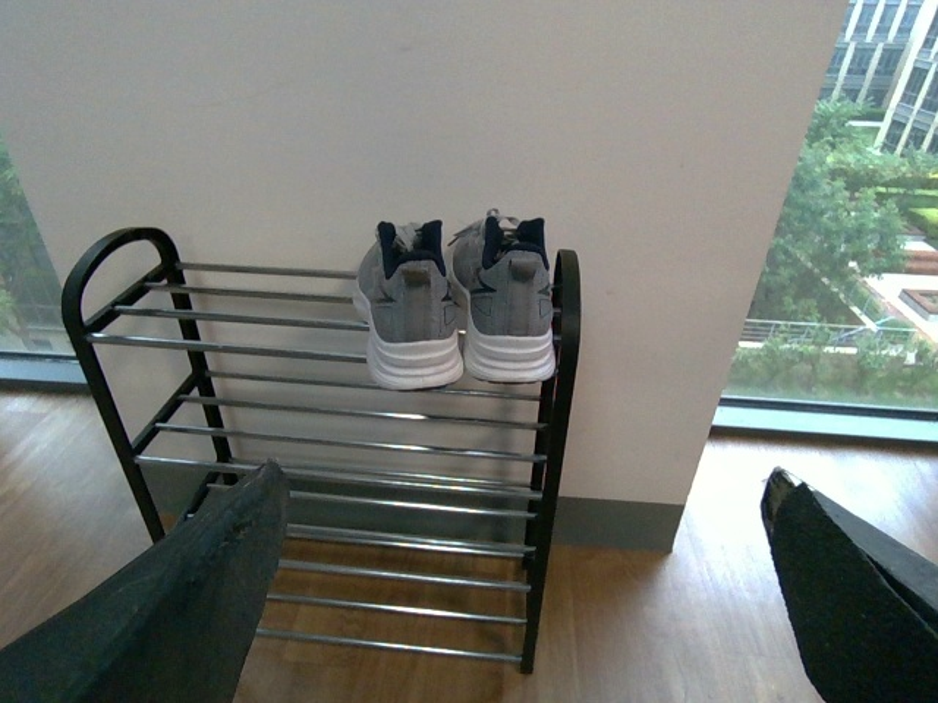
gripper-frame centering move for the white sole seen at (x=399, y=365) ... Left by 2.6in, down by 7.2in
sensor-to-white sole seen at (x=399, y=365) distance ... 19.6in
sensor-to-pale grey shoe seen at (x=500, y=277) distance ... 18.4in
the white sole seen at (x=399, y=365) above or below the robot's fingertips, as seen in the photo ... Above
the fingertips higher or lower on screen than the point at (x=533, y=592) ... Higher
